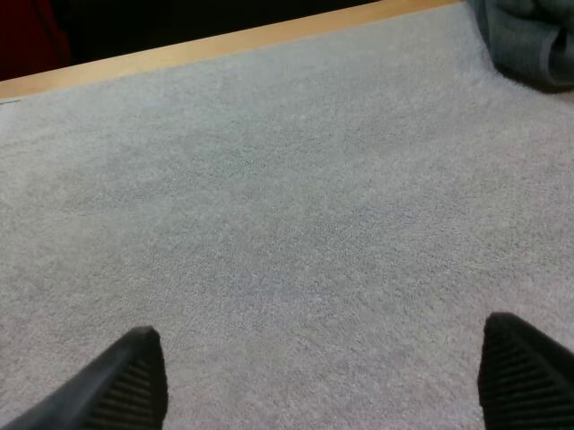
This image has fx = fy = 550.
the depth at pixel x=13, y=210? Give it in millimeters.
The camera is 478 millimetres from pixel x=13, y=210.
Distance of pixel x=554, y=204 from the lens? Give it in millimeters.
Pixel x=554, y=204 sits about 426 millimetres away.
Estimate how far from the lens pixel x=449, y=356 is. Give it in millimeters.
Maybe 343 millimetres.
